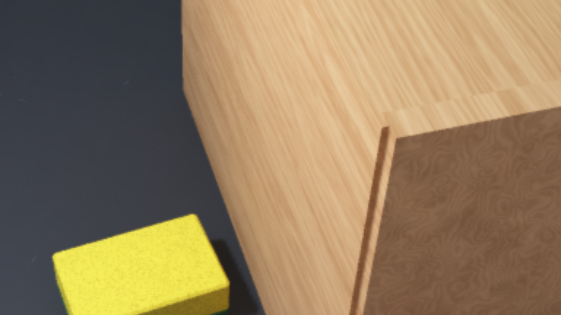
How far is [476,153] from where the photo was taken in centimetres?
50.0

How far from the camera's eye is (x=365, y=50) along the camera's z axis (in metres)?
0.514

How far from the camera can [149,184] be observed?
0.875m

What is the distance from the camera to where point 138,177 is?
88.0cm

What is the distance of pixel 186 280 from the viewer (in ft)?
2.506

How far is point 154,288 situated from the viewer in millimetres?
758

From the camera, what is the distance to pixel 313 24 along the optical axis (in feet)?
1.795

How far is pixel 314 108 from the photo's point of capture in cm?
57.3
